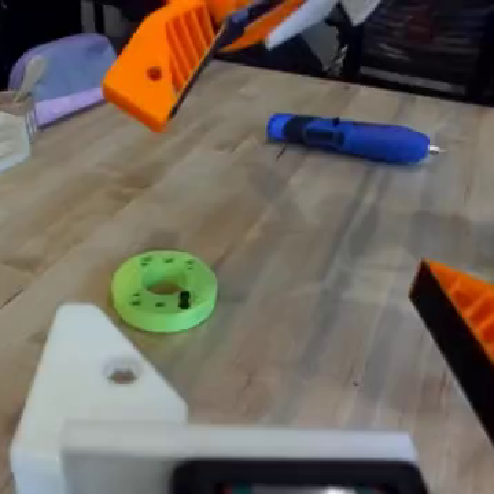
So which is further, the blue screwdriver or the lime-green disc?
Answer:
It would be the blue screwdriver.
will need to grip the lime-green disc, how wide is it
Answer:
Looks like 8.7 cm.
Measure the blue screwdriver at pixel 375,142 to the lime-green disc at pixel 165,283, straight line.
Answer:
I'd say 37.5 cm.
